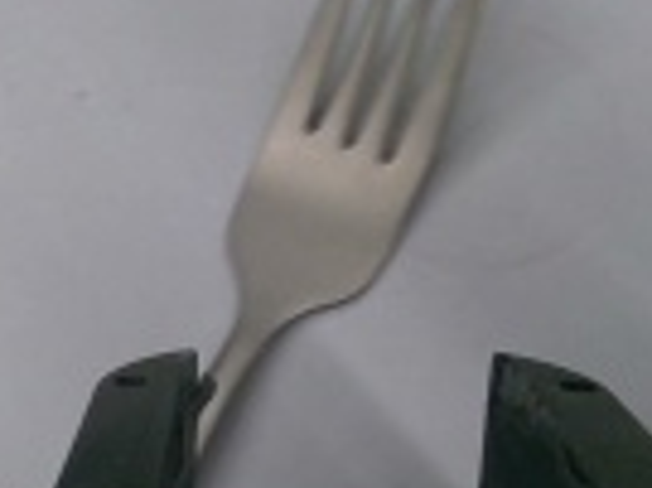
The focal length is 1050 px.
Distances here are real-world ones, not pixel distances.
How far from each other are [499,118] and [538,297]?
2.8 centimetres

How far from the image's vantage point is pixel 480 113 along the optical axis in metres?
0.158

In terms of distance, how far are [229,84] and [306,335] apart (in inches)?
1.64

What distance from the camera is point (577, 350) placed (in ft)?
0.473

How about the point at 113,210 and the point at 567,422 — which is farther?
the point at 113,210

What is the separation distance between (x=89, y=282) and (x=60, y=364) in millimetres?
13

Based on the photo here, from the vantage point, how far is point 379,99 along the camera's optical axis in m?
0.159

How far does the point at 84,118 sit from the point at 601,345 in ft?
0.271

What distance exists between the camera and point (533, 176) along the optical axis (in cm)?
15.4

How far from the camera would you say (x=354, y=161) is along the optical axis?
155 millimetres

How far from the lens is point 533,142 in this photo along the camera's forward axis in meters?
0.156

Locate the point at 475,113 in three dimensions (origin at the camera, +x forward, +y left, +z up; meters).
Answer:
(0.158, -0.021, 0.019)

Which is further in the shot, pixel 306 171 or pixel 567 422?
pixel 306 171

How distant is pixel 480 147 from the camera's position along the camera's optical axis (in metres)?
0.156

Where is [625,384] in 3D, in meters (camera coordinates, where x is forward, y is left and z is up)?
(0.142, -0.040, -0.019)

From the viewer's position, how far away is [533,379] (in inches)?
3.80

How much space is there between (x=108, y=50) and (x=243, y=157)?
0.095ft

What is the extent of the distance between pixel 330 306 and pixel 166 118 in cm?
3.9

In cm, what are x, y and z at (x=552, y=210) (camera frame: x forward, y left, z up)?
(15.2, -3.1, 0.4)

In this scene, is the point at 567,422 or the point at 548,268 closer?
the point at 567,422

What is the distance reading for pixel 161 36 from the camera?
0.544ft
